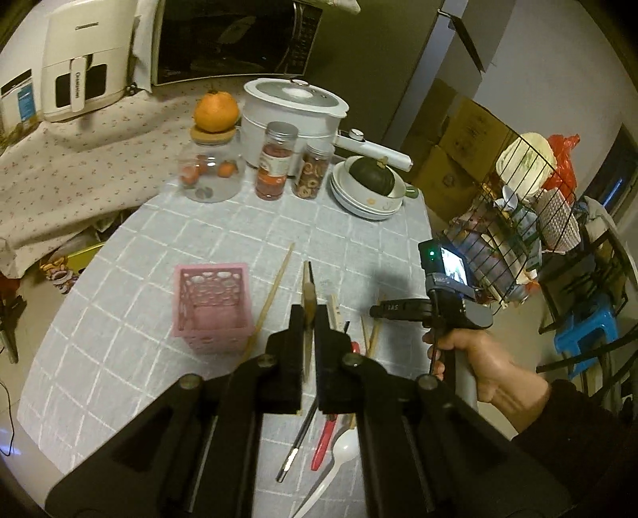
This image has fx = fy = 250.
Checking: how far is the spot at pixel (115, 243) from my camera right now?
~31.0 cm
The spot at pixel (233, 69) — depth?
~44.7 cm
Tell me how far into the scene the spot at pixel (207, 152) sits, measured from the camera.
~36.4 cm
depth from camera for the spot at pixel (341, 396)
~6.6 cm
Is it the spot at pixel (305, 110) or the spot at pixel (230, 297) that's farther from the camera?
The spot at pixel (305, 110)
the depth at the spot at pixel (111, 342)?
~22.5 cm
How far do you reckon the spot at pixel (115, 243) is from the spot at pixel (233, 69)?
~46.5 cm
